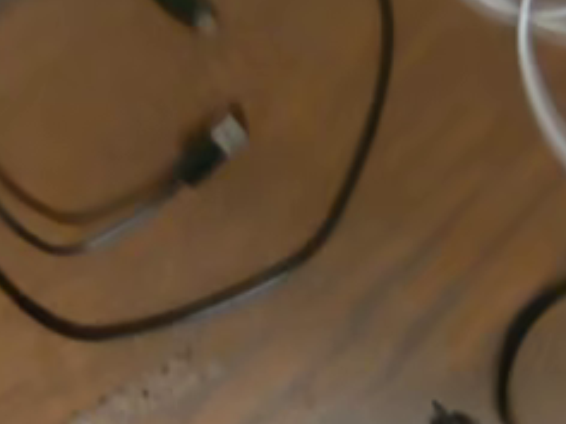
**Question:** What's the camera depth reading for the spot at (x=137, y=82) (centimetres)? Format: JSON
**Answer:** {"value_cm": 35.5}

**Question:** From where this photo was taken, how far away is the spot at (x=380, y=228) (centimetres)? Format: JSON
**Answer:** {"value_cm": 33.6}

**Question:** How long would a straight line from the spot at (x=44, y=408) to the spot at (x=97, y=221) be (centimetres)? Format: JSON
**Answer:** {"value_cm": 9.7}

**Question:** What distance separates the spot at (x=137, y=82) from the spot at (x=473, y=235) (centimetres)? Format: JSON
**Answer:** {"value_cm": 16.1}

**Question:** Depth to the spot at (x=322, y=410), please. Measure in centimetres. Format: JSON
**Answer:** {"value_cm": 34.2}

